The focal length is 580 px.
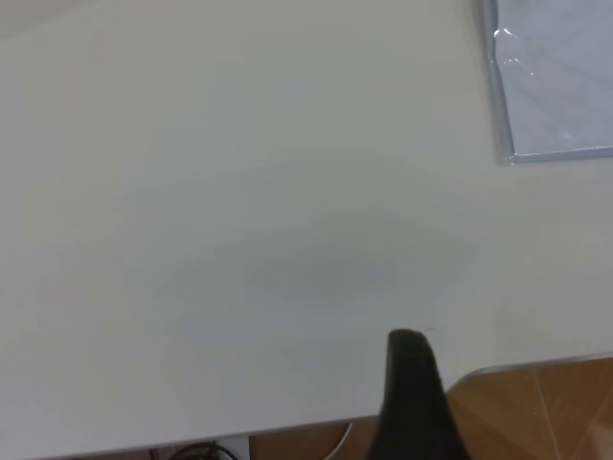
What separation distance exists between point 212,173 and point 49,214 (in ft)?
0.470

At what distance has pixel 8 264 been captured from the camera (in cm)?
49.3

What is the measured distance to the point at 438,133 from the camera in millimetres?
524

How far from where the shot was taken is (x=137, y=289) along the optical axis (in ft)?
1.564

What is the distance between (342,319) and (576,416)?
0.883m

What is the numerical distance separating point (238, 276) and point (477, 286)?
0.191 metres

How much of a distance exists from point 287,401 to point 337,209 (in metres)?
0.163

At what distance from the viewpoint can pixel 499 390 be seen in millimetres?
1183

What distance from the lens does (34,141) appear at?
54.4 cm

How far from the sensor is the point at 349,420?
427mm

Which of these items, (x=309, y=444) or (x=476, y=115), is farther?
(x=309, y=444)

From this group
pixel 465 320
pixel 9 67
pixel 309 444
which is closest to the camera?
pixel 465 320

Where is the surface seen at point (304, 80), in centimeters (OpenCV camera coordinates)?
(-0.9, -14.9, 55.7)

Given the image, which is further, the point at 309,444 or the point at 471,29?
the point at 309,444

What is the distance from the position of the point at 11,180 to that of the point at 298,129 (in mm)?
260

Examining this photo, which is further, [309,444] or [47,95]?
[309,444]

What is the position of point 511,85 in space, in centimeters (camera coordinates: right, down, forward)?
(18.2, -13.9, 54.1)

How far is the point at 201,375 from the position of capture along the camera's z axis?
445 mm

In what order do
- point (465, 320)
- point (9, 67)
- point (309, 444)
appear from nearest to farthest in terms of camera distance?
1. point (465, 320)
2. point (9, 67)
3. point (309, 444)

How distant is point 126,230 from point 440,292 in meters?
0.265

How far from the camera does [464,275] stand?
46.6 centimetres

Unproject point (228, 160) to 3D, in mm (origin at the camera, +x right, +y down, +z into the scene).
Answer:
(-76, -68, 524)

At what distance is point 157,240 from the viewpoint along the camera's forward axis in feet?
1.624
